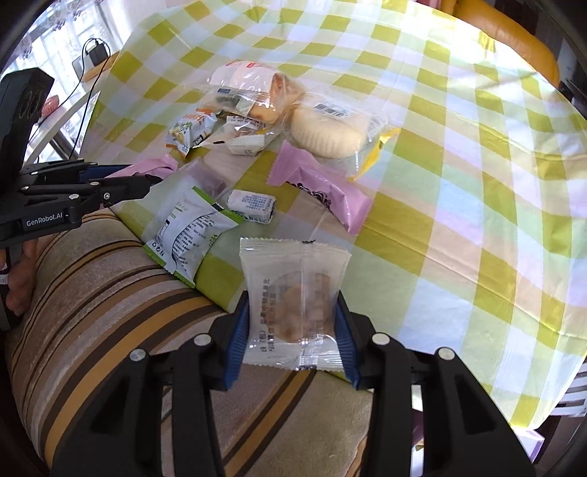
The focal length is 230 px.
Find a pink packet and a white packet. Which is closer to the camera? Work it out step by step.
Pink packet: pixel (296, 168), depth ~ 14.8 cm
White packet: pixel (294, 279), depth ~ 11.1 cm
Compare the depths: 11.1 < 14.8
Closer to the camera: white packet
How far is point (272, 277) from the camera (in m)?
0.114
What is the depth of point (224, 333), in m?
0.081
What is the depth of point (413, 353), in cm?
7.1
